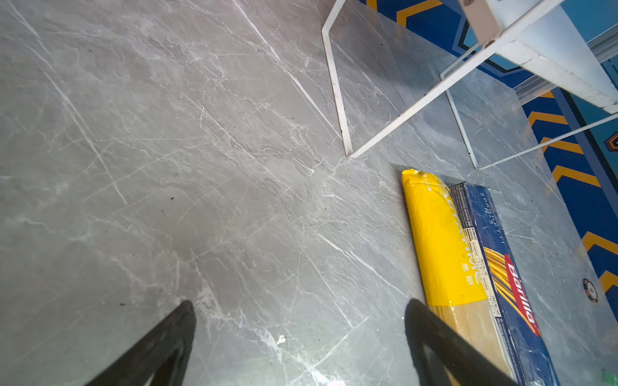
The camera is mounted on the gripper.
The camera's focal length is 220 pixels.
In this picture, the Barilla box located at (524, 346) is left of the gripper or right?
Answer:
right
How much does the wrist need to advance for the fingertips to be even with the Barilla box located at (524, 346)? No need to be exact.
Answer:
about 3 in
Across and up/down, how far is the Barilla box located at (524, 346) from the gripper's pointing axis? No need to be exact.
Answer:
10 in to the right / 6 in down
